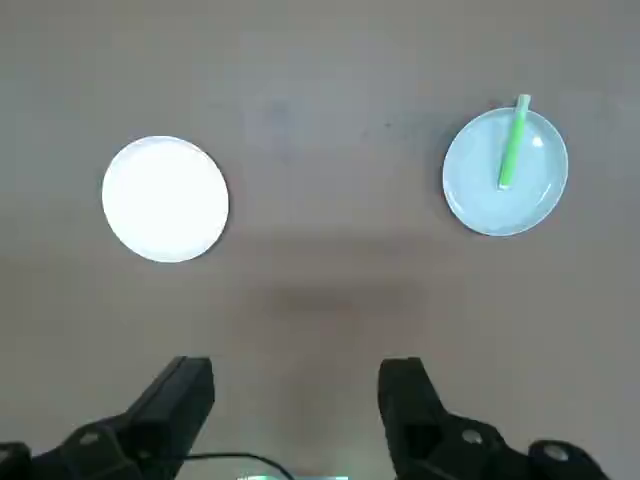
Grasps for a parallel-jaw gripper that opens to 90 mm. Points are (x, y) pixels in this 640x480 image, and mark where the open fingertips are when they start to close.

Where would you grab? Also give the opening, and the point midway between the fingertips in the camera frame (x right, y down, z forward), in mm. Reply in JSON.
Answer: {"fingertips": [[491, 172], [512, 188]], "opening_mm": 43, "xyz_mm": [270, -96, 581]}

